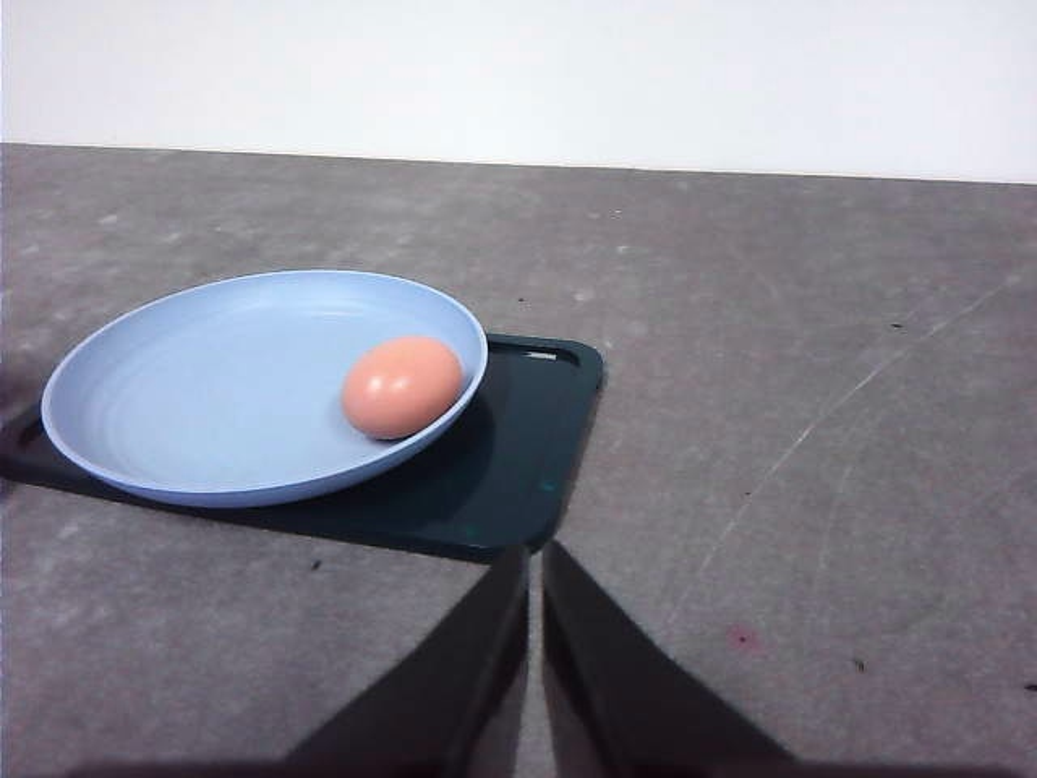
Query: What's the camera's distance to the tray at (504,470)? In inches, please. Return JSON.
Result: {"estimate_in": 12.6}
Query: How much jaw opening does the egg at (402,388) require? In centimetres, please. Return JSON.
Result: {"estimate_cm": 5.6}
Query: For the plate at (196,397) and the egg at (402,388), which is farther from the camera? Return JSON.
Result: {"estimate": "plate"}
